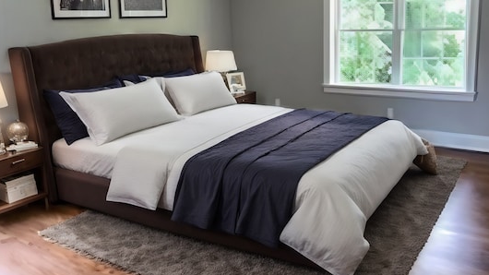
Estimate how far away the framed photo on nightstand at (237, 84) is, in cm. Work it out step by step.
Endpoints: (234, 71), (238, 94)
True size ≈ 28.9 cm
Apparent size = √((238 − 234)² + (94 − 71)²) = 23 px
Focal length ≈ 440 px
Depth = focal length × true size ÷ apparent size = 440 × 28.9 ÷ 23 = 552.9 cm
